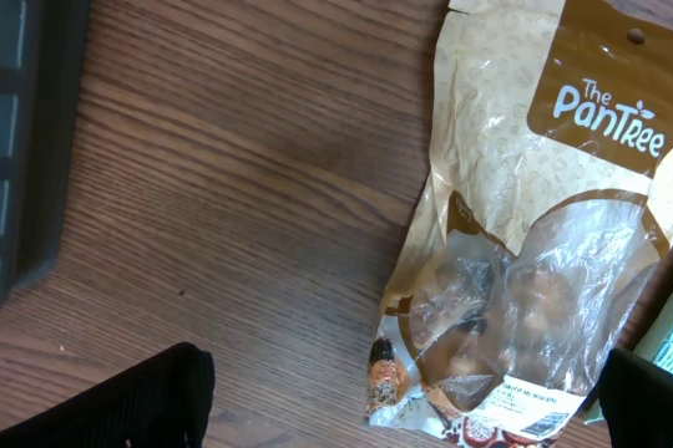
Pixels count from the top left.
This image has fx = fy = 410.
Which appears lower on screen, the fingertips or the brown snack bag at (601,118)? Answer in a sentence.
The fingertips are lower in the picture.
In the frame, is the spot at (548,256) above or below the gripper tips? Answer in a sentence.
The spot at (548,256) appears above the gripper tips in the frame.
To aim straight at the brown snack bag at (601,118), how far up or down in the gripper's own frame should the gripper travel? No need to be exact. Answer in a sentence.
In the tool frame, the up-or-down offset from the tool line to the brown snack bag is 40 millimeters up.
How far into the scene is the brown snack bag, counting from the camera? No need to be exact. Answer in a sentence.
The brown snack bag is at a depth of 158 millimeters.
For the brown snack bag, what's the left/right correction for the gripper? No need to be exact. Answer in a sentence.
To line the gripper up with the brown snack bag, it needs to move 80 millimeters to the right.
